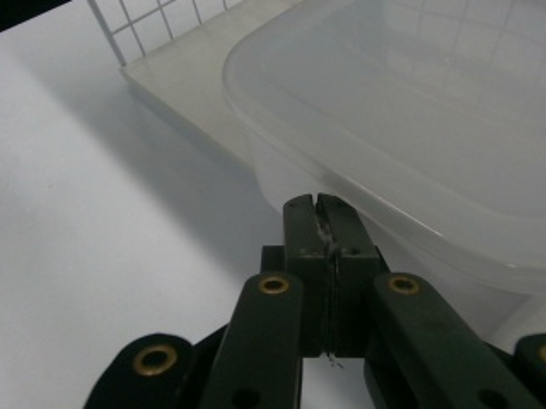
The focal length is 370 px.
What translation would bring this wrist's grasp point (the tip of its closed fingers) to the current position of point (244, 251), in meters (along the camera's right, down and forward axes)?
(-0.025, 0.015, 0.062)

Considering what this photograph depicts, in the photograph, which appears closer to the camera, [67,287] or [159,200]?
[67,287]

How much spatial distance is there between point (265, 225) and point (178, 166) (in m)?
0.07

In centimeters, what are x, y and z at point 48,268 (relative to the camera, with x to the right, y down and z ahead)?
(-10.9, 3.1, 18.4)

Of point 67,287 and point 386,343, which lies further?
point 67,287

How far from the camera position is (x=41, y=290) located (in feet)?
0.58

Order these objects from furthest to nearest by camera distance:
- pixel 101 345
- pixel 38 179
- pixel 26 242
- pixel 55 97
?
pixel 55 97
pixel 38 179
pixel 26 242
pixel 101 345

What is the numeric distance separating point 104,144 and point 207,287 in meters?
0.12

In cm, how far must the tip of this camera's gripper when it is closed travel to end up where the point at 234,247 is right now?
7.2

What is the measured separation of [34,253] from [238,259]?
105mm

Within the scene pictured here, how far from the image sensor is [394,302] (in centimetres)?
6.5

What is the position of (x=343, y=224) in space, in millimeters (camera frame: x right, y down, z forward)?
(17, 5, 89)

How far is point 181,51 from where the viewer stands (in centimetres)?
25.4

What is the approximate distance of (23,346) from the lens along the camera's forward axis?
16.2 centimetres

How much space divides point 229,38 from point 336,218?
208mm

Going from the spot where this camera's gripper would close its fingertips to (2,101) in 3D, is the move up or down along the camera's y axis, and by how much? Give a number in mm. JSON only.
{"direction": "up", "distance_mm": 81}

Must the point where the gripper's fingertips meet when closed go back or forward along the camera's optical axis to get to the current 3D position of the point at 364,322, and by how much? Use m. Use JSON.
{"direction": "back", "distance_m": 0.036}

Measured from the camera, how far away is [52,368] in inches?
6.08

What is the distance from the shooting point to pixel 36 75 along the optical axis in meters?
0.29

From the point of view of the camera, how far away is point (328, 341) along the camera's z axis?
3.13 inches

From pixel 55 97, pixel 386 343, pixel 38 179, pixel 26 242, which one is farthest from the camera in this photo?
pixel 55 97

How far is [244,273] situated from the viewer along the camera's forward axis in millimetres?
167

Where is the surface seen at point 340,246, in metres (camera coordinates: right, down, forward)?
(0.015, 0.009, 0.081)

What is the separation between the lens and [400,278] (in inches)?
2.88

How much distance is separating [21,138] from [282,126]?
21.4cm

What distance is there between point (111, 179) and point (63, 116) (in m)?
0.08
